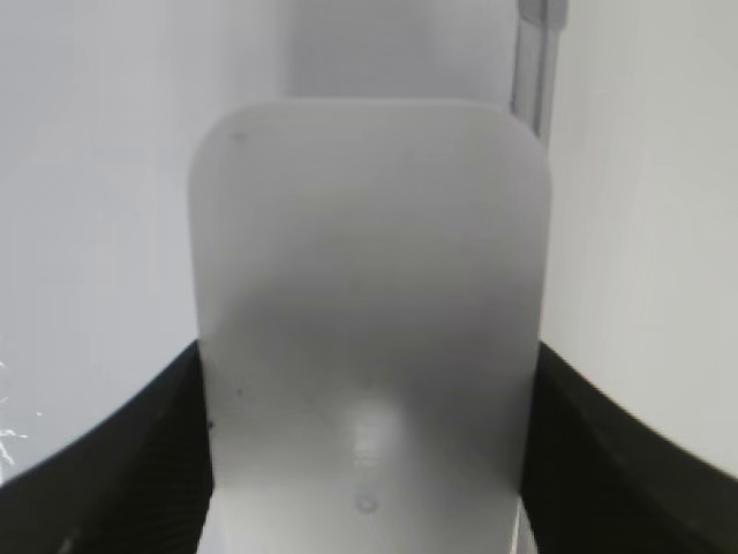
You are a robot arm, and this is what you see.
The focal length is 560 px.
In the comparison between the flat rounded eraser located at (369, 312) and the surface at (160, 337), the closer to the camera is the flat rounded eraser located at (369, 312).
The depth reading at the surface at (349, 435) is 10.6 cm.
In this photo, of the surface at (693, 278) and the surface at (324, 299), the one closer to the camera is the surface at (324, 299).
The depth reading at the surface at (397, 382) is 10.4 cm.
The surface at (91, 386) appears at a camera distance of 25.4 cm.
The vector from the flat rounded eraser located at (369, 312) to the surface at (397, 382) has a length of 1.4 cm.
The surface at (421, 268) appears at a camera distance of 9.9 cm.
